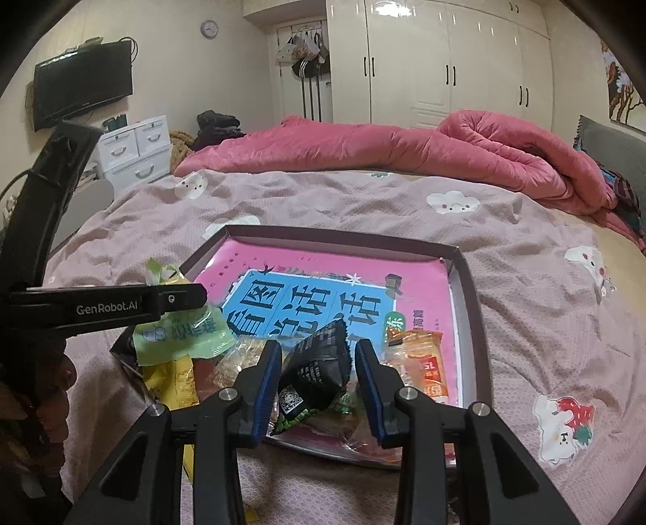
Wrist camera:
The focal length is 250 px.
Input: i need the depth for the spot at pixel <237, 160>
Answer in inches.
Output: 23.9 inches
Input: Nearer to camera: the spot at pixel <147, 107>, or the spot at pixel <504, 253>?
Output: the spot at pixel <504, 253>
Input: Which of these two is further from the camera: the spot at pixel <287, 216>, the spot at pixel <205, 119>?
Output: the spot at pixel <205, 119>
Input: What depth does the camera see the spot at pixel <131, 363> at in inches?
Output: 6.1 inches
